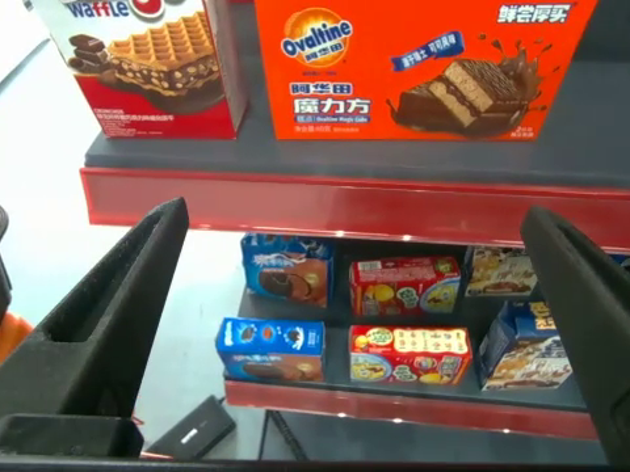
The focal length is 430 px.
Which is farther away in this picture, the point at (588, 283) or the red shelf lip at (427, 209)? That's the red shelf lip at (427, 209).
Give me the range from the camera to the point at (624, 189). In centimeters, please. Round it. About 23 centimeters.
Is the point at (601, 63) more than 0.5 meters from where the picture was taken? No.
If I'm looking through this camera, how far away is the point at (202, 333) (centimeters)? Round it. It's 104 centimeters away.
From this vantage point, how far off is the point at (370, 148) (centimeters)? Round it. I'd estimate 26 centimeters.
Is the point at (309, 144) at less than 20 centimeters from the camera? No.
